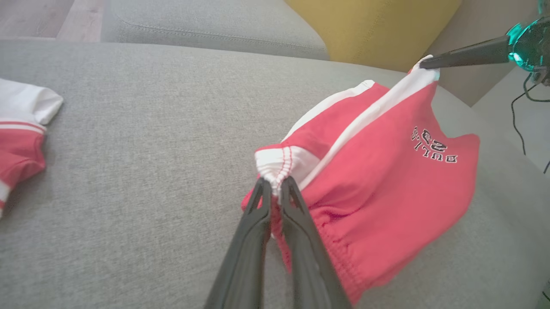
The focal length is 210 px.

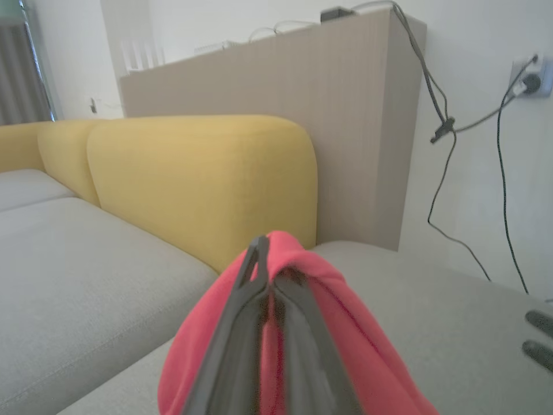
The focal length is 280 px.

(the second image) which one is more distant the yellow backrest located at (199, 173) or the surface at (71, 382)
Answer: yellow backrest located at (199, 173)
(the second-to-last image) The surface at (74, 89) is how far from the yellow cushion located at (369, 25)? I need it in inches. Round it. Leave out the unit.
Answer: 25
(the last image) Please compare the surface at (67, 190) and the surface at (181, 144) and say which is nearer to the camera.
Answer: surface at (181, 144)
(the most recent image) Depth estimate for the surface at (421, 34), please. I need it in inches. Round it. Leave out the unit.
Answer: 27
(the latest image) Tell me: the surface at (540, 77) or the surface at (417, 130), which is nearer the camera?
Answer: surface at (540, 77)
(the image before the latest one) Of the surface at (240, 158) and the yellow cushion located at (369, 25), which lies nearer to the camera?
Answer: surface at (240, 158)
